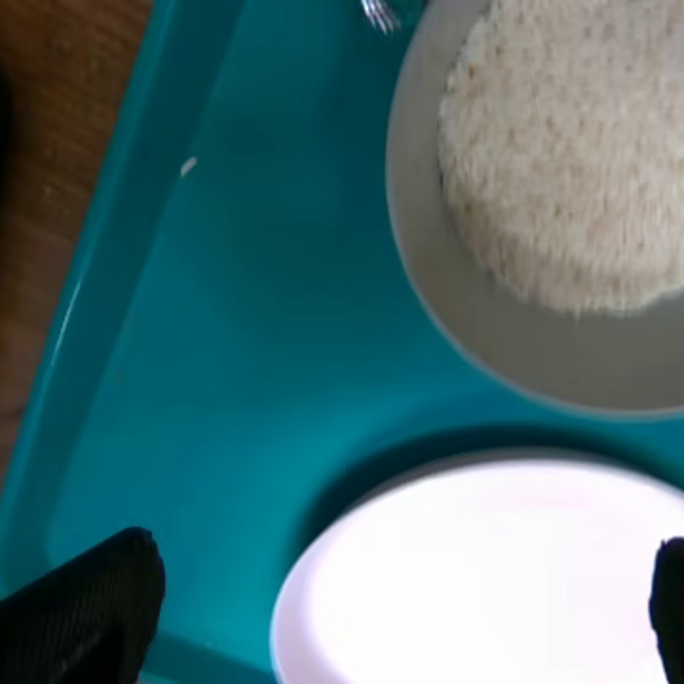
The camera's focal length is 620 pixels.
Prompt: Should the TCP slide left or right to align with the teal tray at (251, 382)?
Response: left

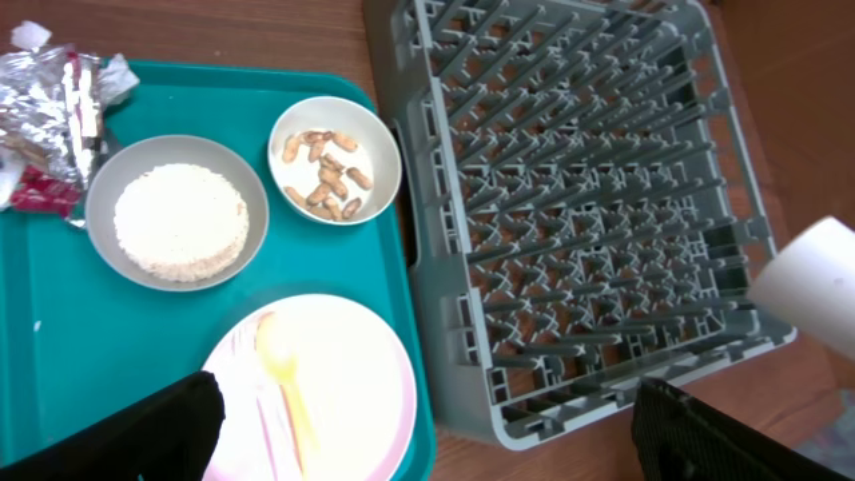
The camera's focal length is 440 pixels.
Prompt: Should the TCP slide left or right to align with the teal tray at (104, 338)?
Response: left

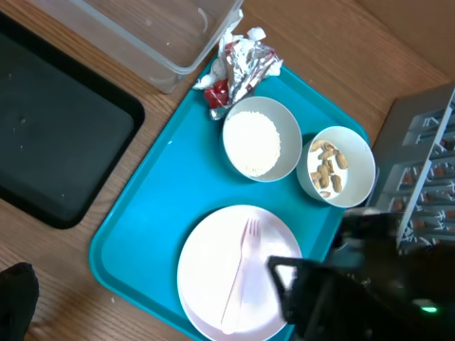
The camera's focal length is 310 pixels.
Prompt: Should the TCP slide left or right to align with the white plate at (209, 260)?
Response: right

